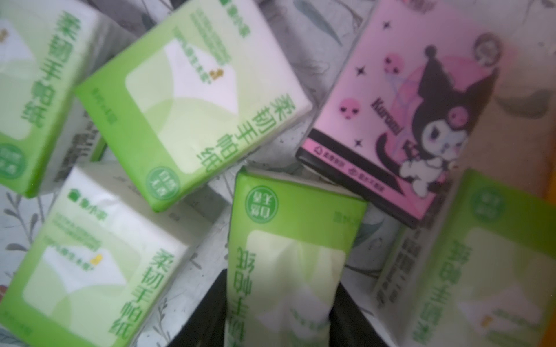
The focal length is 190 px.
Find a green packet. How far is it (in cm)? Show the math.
Pixel: (296, 219)
Edges: (228, 256), (341, 273)
Apparent size = sqrt((341 - 228)^2 + (273 - 256)^2) = 114 px
True size ≈ 4.1 cm
Distance from the camera = focal length * true size / apparent size = 190 * 4.1 / 114 = 6.8 cm
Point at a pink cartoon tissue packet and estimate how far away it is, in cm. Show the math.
Pixel: (385, 141)
Edges: (344, 69), (468, 137)
Apparent size = sqrt((468 - 344)^2 + (137 - 69)^2) = 141 px
True size ≈ 5.1 cm
Distance from the camera = focal length * true size / apparent size = 190 * 5.1 / 141 = 6.9 cm
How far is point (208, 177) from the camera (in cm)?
7.7
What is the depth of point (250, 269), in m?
0.070
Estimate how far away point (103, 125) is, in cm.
7.1
